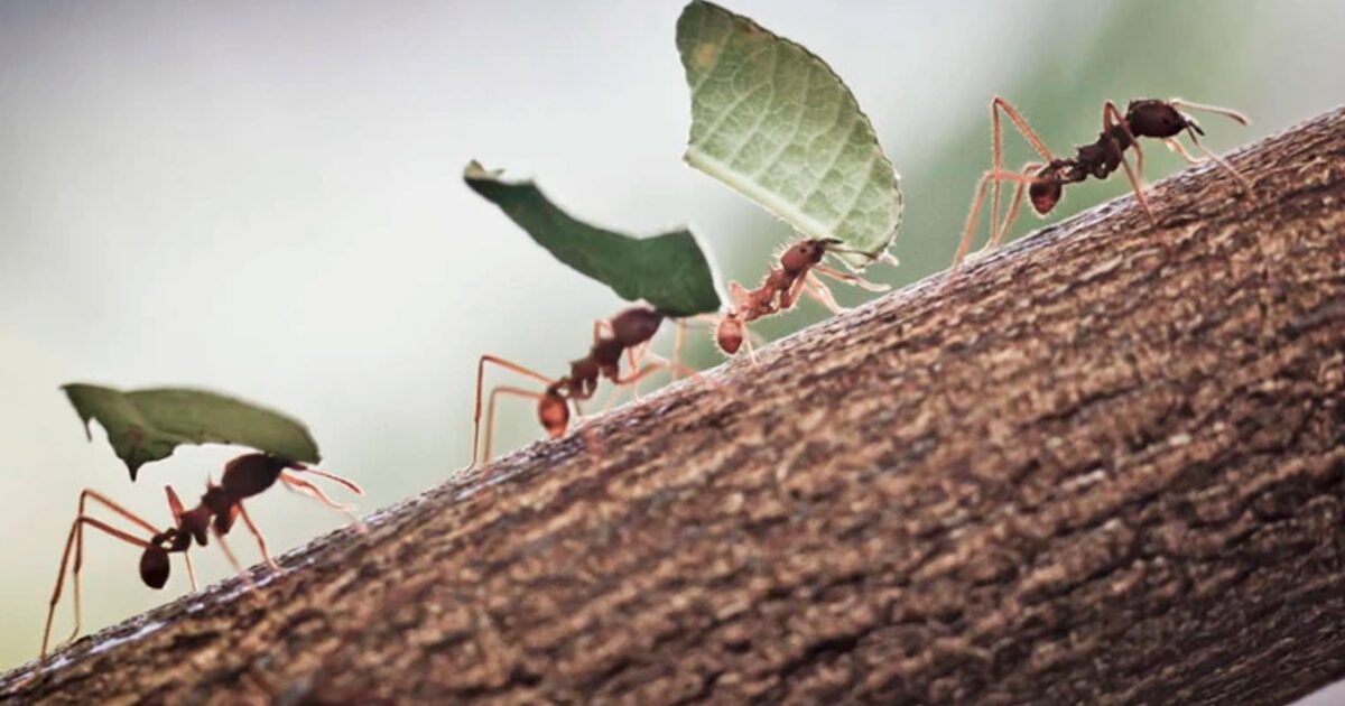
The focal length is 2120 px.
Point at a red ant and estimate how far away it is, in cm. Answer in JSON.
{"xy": [193, 523], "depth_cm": 10.3}
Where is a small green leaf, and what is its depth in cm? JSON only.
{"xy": [187, 424], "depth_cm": 8.9}
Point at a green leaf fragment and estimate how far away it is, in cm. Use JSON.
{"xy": [608, 250], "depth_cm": 8.7}
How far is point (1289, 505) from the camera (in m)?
0.083
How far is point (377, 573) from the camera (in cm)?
8.5
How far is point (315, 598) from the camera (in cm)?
8.4
